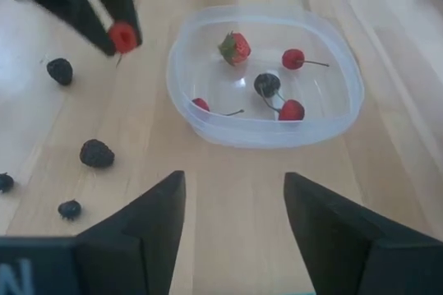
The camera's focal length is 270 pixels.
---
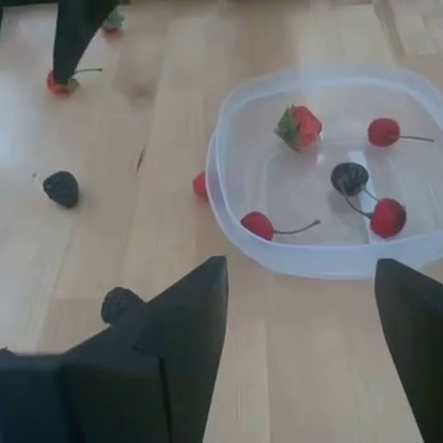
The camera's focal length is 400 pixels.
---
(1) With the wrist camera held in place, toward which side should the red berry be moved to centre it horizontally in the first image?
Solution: right
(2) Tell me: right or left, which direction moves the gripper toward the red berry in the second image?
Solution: right
